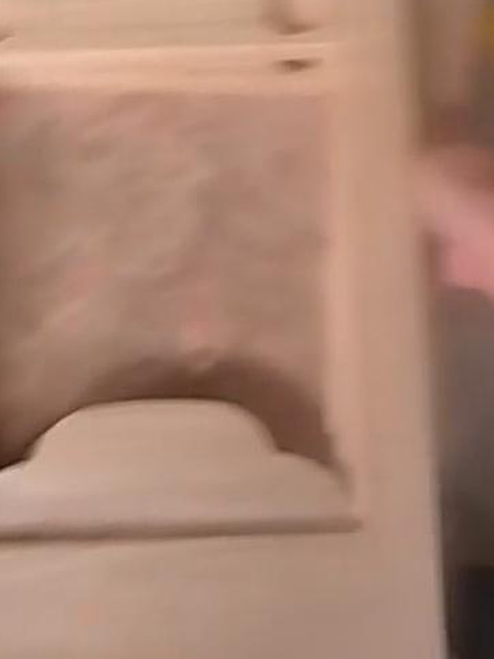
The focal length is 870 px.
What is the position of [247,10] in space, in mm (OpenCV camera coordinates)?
(0, -219, 575)

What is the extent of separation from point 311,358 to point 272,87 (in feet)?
0.620

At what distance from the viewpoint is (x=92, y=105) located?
0.592 meters

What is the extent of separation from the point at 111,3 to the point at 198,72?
7.5 cm

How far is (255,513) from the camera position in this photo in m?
0.579

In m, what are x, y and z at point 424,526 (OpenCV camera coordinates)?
(0.111, 0.123, 0.561)

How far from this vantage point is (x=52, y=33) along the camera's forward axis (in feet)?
1.888

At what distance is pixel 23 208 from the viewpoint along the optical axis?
1.943ft

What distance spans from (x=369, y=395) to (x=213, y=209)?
0.552 feet

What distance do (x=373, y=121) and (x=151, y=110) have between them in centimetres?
15.6

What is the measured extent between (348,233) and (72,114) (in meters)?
0.208

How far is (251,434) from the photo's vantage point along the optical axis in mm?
583

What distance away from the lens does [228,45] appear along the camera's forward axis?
0.584 m

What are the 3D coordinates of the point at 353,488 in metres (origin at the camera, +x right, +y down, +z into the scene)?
(0.068, 0.102, 0.572)

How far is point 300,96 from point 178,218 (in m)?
0.121

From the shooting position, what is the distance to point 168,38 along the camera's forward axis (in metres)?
0.585

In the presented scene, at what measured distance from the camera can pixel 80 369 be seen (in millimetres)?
608

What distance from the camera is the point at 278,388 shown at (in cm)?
59.6
